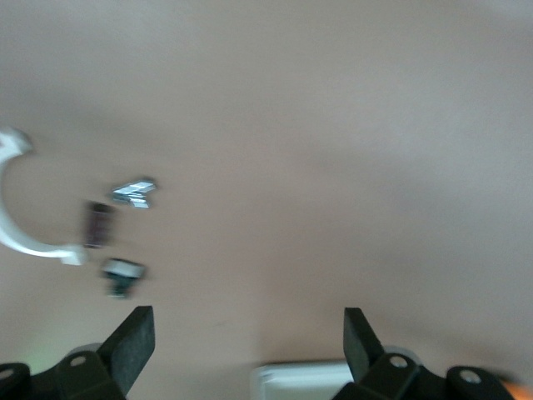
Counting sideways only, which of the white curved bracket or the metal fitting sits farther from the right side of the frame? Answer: The white curved bracket.
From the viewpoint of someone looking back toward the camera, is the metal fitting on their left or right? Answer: Right.
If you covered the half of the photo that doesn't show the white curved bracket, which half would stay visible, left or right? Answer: Left.
